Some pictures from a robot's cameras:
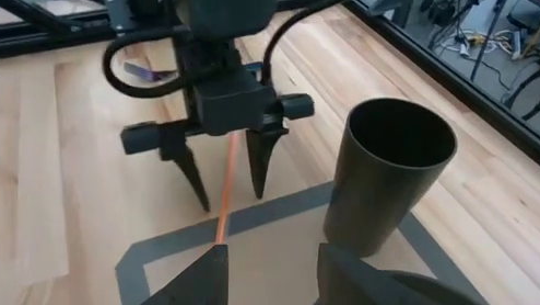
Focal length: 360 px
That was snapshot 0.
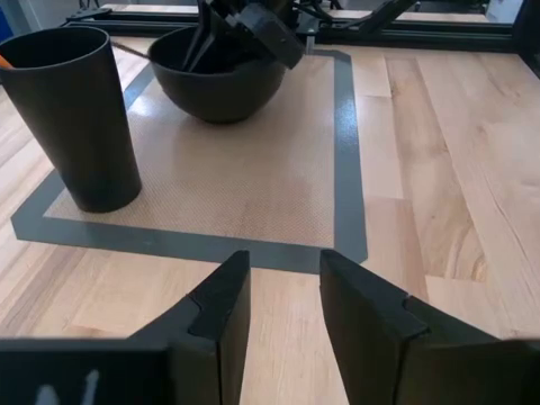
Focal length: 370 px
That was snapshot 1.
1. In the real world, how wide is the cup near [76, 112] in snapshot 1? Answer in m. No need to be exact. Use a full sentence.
Measured across, the cup near [76, 112] in snapshot 1 comes to 0.07 m.
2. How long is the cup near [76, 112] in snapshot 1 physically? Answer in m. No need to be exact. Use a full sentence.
In the real world, the longest dimension of the cup near [76, 112] in snapshot 1 is about 0.14 m.
